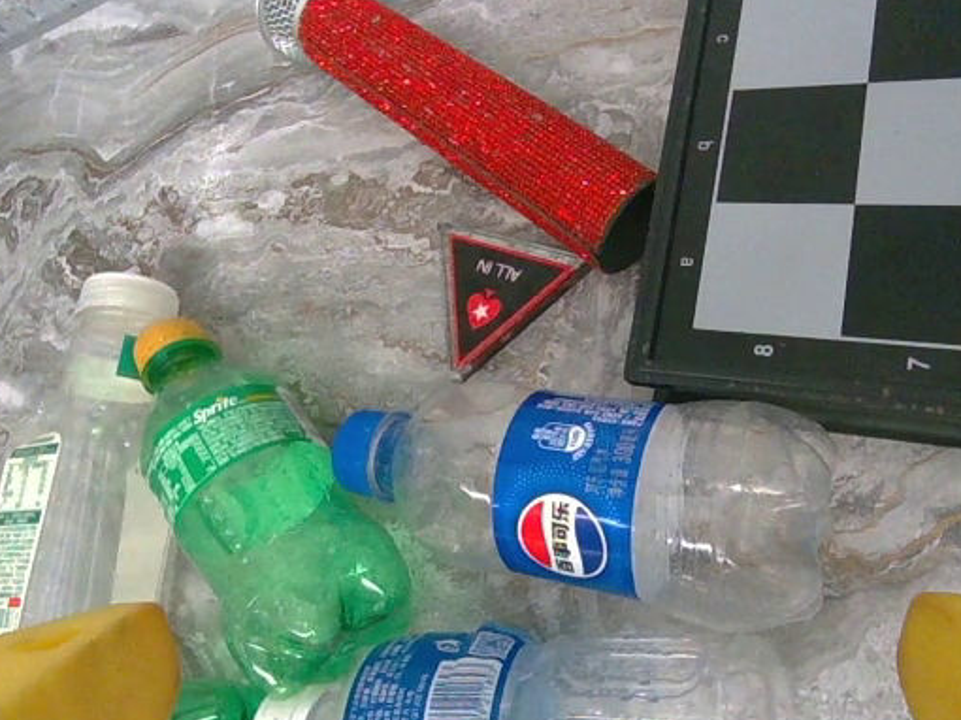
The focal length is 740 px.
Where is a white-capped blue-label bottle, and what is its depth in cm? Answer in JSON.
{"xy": [492, 715], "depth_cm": 19.2}
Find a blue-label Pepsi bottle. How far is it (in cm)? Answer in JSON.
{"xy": [603, 507], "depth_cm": 19.3}
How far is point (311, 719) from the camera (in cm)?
22.4
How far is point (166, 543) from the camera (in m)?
0.321
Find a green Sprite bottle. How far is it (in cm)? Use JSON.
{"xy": [257, 507], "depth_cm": 23.9}
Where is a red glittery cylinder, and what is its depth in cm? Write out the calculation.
Position in the image: (464, 119)
Endpoints: (429, 145), (483, 64)
Apparent size = √((483 - 429)² + (145 - 64)²) = 97 px
Real size ≈ 3.8 cm
Distance from the camera = focal length × real size / apparent size = 740 × 3.8 / 97 = 29.0 cm
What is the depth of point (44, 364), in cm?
38.8
